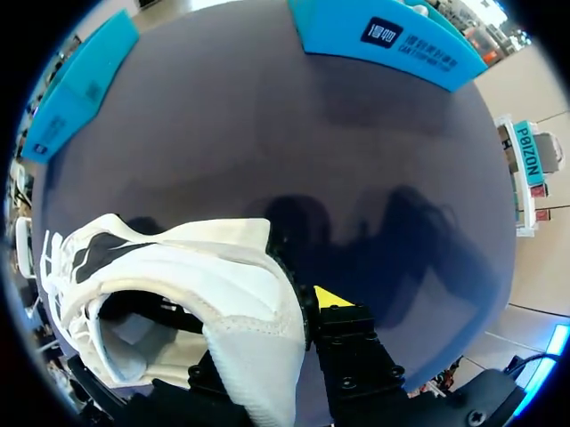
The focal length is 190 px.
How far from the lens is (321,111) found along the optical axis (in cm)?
20.1

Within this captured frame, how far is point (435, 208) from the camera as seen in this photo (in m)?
0.217

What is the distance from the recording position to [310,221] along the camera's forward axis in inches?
7.61

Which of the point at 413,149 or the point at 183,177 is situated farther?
the point at 413,149

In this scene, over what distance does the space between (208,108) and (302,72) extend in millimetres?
134

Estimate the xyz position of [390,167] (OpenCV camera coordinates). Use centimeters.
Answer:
(11.7, -6.4, 20.9)

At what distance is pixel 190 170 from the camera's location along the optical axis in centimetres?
17.9

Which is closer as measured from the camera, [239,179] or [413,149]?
[239,179]

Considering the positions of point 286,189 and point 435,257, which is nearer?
point 286,189

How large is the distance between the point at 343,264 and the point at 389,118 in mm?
208

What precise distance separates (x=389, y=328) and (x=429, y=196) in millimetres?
192

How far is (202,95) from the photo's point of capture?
7.21 inches

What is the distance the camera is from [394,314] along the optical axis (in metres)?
0.202

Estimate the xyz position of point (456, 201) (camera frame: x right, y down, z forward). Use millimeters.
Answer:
(262, -28, 226)

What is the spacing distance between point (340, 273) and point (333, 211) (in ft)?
0.225

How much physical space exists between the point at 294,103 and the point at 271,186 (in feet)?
0.359

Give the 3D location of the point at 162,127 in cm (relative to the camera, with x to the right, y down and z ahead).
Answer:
(-17.5, -11.8, 17.5)

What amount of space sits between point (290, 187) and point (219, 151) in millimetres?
89

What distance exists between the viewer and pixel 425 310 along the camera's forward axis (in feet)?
0.687

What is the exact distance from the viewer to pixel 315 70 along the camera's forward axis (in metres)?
0.204

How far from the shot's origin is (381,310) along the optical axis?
0.199 m
